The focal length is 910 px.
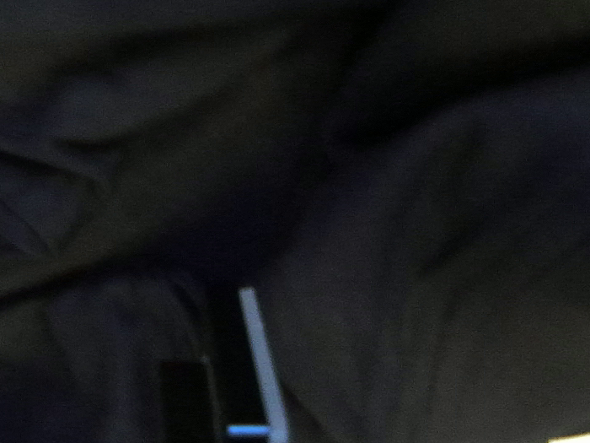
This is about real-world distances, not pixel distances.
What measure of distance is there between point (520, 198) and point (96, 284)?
10.6 cm

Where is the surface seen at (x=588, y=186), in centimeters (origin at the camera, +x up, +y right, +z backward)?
(0.5, 4.5, -15.6)

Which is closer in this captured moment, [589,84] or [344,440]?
[589,84]

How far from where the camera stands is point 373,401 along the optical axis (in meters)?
0.183

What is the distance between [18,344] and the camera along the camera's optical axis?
0.780ft

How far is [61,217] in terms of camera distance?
0.195 meters

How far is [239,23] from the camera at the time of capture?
0.587 feet

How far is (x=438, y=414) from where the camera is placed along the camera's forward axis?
186 mm

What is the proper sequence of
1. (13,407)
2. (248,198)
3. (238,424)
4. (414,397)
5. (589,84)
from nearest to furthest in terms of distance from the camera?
1. (238,424)
2. (589,84)
3. (414,397)
4. (248,198)
5. (13,407)

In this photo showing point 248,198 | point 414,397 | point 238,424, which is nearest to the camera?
point 238,424

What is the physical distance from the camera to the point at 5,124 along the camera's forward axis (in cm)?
19.0

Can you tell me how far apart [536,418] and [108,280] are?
0.101 meters

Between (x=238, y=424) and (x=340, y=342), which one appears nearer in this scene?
(x=238, y=424)

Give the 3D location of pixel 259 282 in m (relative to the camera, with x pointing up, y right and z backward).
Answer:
(-0.013, -0.008, -0.194)

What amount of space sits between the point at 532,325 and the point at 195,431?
7.9cm

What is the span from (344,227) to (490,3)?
0.045 meters

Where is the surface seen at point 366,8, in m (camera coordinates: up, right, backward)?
(0.038, 0.012, -0.175)

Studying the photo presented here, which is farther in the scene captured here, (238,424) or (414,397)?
(414,397)

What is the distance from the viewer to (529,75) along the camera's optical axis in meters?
0.168

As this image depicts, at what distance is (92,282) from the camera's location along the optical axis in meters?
0.224

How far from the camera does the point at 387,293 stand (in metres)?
0.177

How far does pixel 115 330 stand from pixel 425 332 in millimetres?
83

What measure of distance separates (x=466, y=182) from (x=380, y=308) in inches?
1.09
